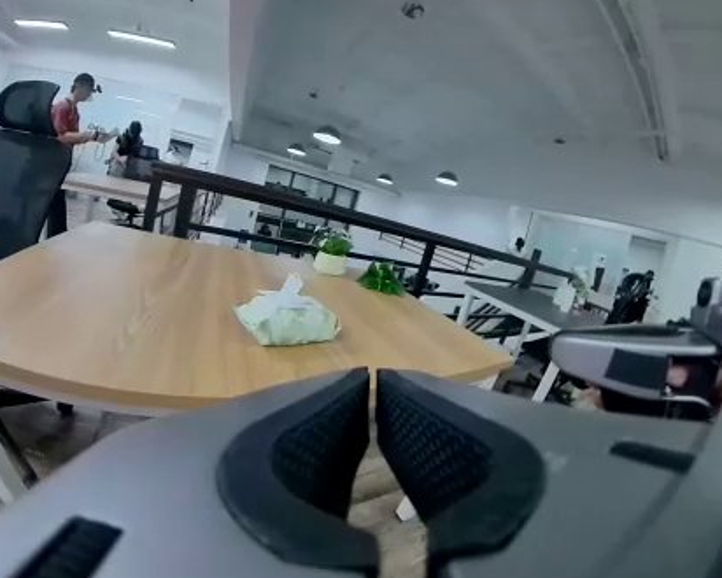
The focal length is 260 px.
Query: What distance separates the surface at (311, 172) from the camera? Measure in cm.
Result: Approx. 638.6 cm
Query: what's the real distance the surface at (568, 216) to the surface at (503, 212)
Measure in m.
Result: Approx. 1.576 m
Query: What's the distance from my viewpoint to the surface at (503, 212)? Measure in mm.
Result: Approx. 5917 mm
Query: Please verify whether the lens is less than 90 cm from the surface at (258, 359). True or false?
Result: True
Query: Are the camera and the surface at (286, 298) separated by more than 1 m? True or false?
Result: False
